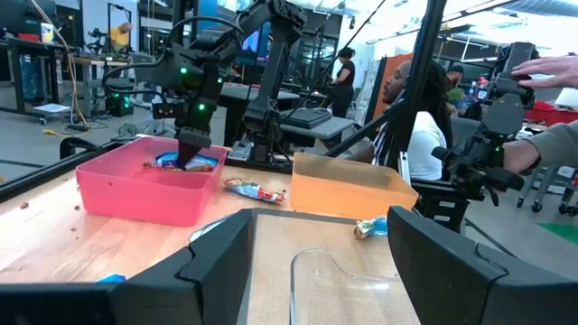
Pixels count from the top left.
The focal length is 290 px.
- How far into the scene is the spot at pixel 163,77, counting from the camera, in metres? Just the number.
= 0.488
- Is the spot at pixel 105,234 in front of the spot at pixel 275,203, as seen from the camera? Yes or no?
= yes
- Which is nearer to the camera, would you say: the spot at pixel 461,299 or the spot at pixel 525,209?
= spot at pixel 461,299
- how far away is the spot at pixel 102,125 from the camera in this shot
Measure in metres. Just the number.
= 3.737
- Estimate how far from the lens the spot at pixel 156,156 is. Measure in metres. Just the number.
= 0.658
